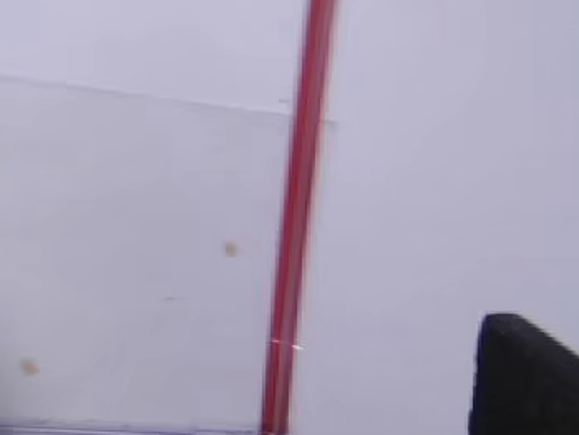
The surface at [462, 25] — depth? Answer: 29.1 cm
The surface at [347, 254] — depth? Answer: 29.9 cm
The surface at [116, 57] — depth? Answer: 27.5 cm
The surface at [264, 95] — depth? Answer: 28.5 cm
The surface at [516, 27] — depth? Answer: 29.4 cm
The surface at [194, 170] — depth? Answer: 28.6 cm
I want to know how far the surface at [95, 226] is from the surface at [194, 170]. Answer: 4.1 cm
